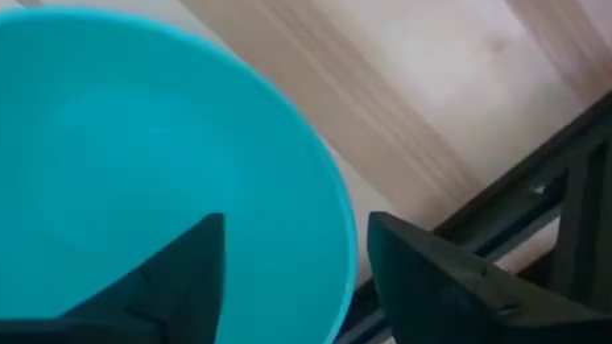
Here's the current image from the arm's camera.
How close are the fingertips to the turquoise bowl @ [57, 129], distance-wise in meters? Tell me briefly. It's 0.103 m.
